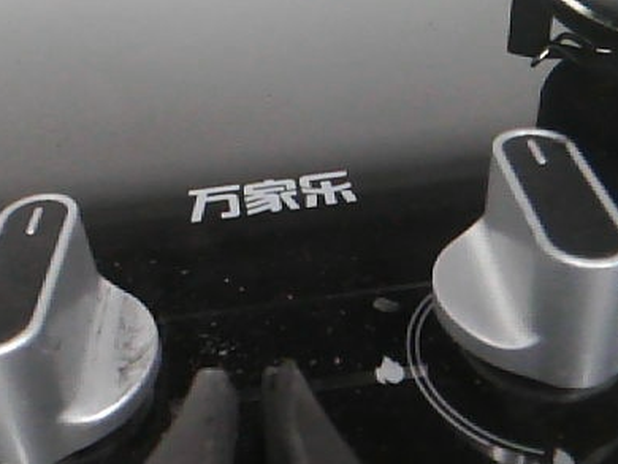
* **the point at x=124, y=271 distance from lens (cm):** 20
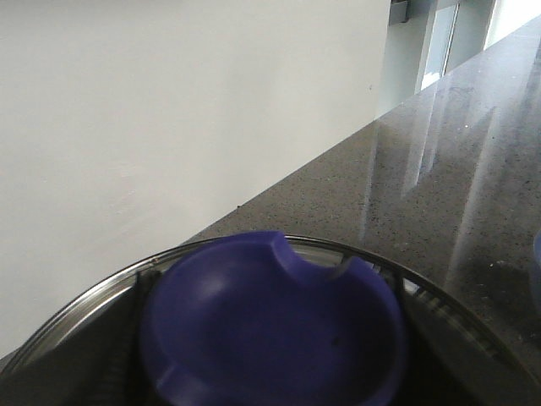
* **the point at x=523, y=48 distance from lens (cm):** 117
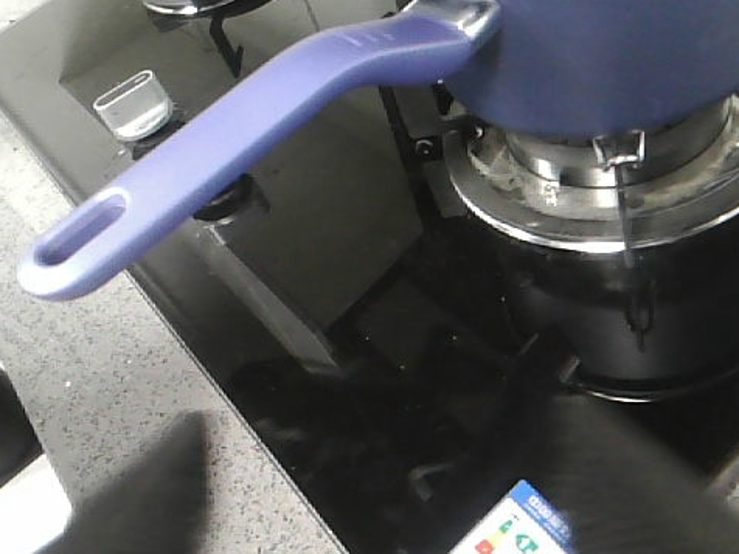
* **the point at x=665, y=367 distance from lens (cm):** 30
